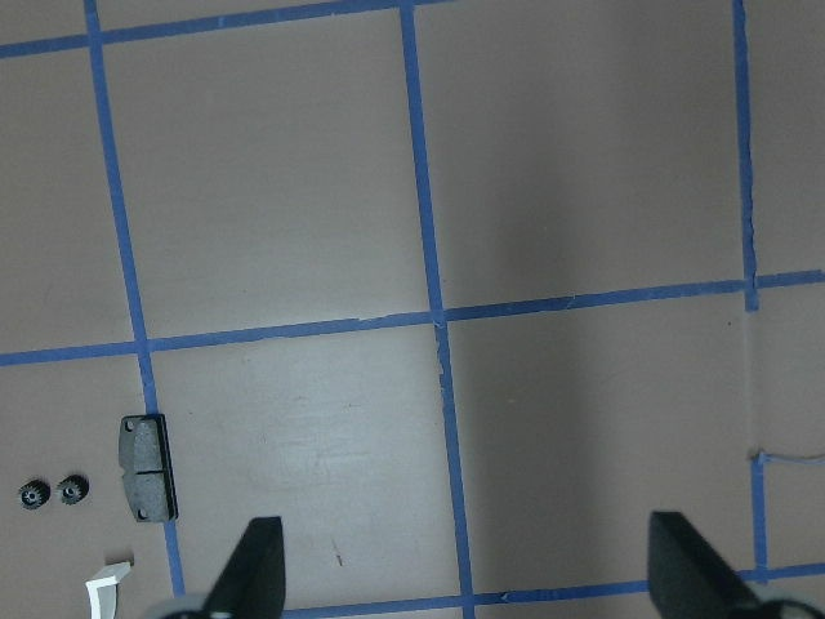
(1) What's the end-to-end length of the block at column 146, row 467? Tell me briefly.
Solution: The estimated length of the block at column 146, row 467 is 89 millimeters.
